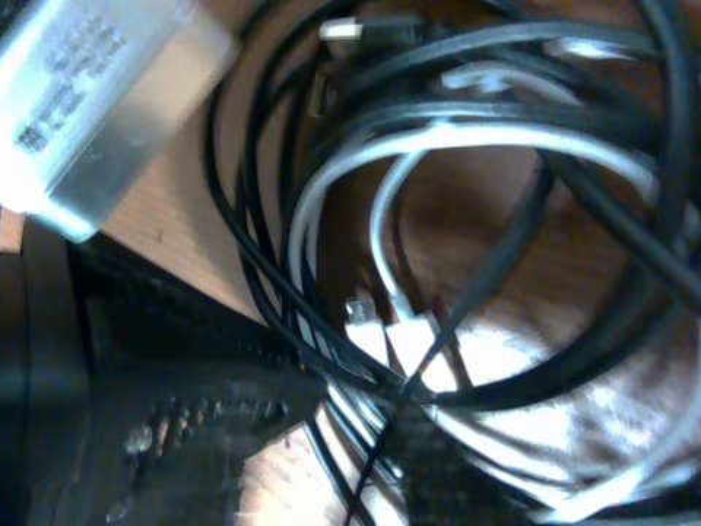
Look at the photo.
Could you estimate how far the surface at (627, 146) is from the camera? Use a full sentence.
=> Along the camera's viewing axis, the surface at (627, 146) is 9.6 centimetres out.
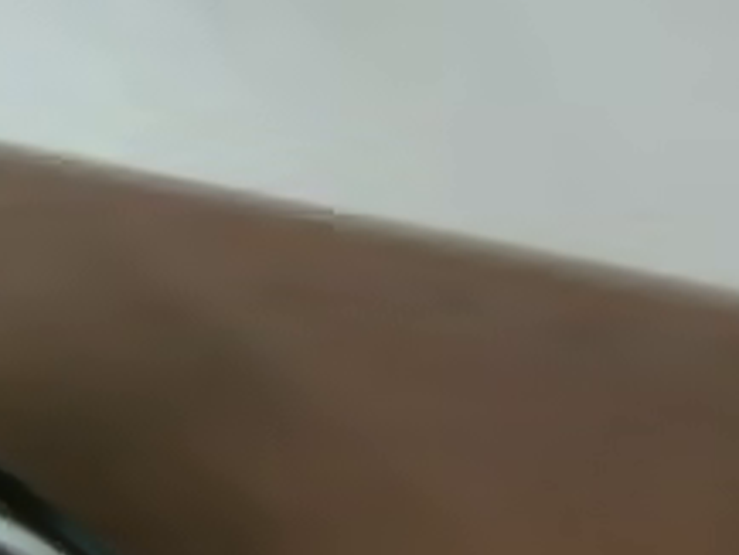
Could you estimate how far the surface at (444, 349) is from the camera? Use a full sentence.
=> Along the camera's viewing axis, the surface at (444, 349) is 52.6 centimetres out.
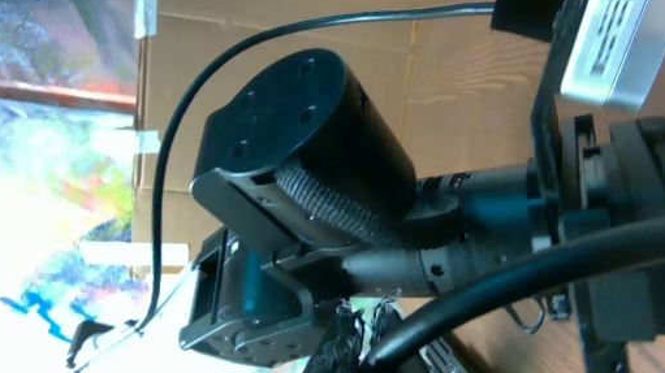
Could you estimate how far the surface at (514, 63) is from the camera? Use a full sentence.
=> Along the camera's viewing axis, the surface at (514, 63) is 55.2 centimetres out.
